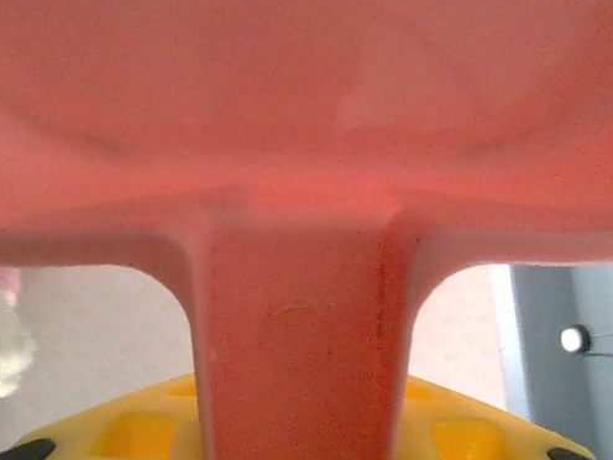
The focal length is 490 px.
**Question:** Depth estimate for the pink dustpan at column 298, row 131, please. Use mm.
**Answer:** Looks like 81mm.

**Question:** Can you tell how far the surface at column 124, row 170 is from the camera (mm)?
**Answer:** Somewhere near 78mm.

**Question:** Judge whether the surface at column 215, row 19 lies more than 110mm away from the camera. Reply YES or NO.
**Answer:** NO.

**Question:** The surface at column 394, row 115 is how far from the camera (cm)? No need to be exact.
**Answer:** That's 8cm.

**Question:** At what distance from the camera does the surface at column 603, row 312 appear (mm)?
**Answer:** Depth: 2409mm.

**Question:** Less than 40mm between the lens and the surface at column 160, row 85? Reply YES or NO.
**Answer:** NO.

